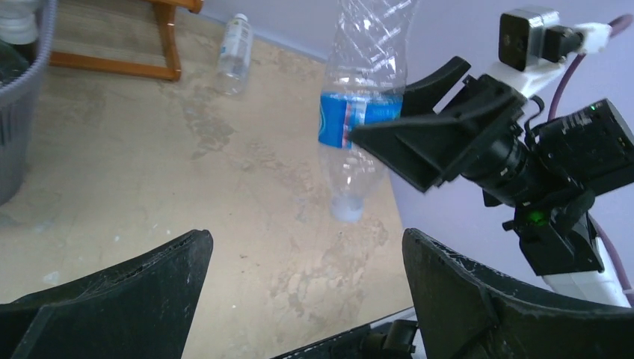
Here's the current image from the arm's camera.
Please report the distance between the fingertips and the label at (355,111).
About 12.8 cm
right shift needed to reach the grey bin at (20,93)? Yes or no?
No
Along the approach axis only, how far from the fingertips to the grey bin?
About 11.1 cm
